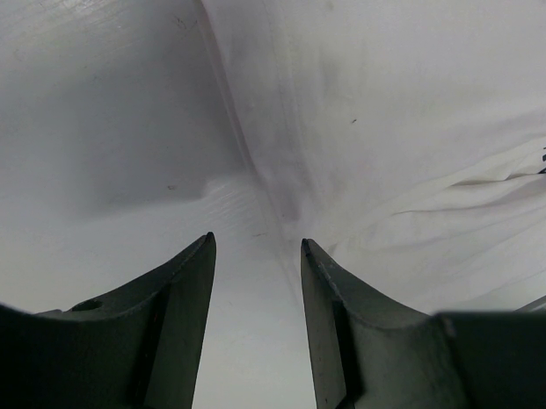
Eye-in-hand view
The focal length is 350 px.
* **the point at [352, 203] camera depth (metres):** 0.193
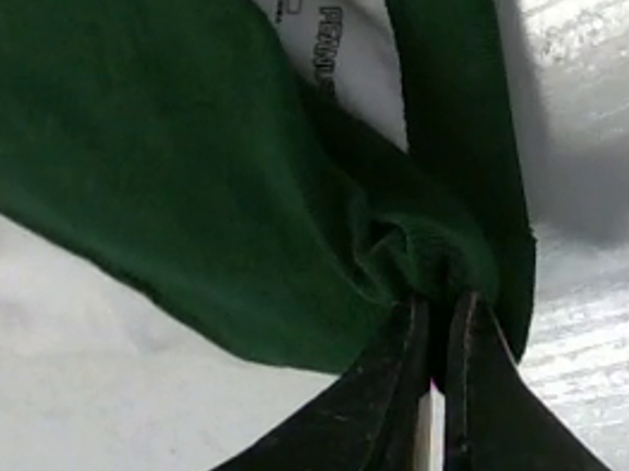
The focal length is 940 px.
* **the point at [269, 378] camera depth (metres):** 0.236
